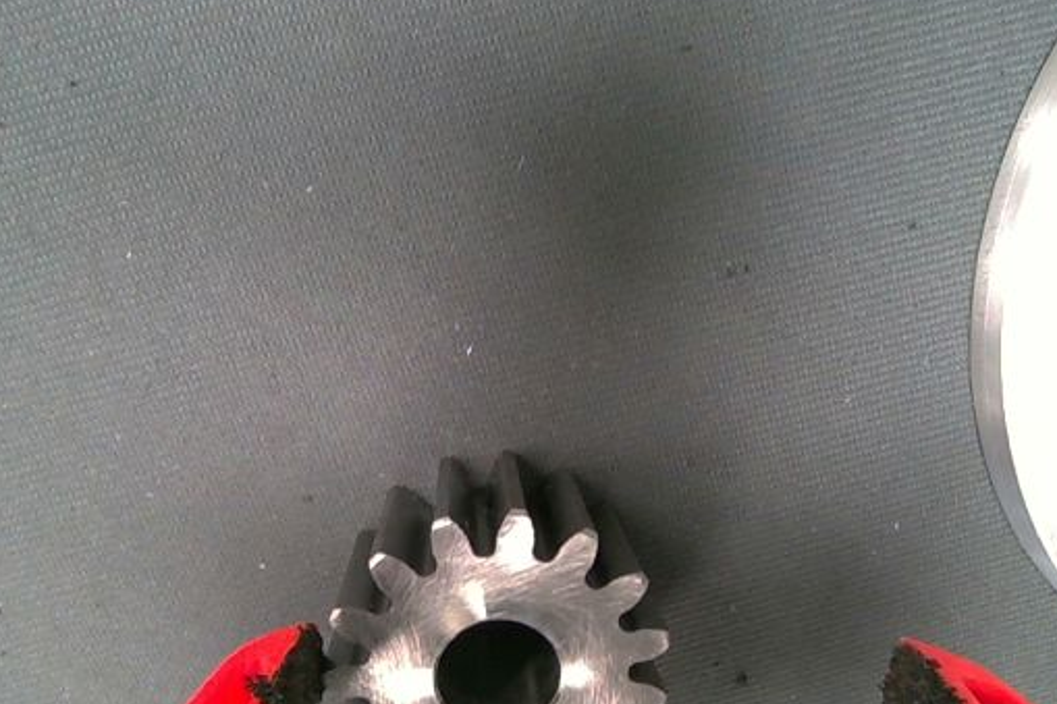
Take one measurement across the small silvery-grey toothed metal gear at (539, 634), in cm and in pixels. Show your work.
Actual span ~ 3.7 cm
Edge pixels: (344, 641), (659, 630)
Span in the image = sqrt((659 - 344)**2 + (641 - 630)**2) = 315 px
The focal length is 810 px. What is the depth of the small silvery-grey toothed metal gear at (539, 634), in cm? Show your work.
Distance = focal length * actual span / span in the image = 810 * 3.7 / 315 = 9.5 cm
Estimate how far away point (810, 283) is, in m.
0.111
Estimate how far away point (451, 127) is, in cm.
10.1
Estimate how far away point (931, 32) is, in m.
0.102
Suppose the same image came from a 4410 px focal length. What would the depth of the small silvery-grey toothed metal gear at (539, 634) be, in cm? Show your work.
Distance = focal length * actual span / span in the image = 4410 * 3.7 / 315 = 51.8 cm
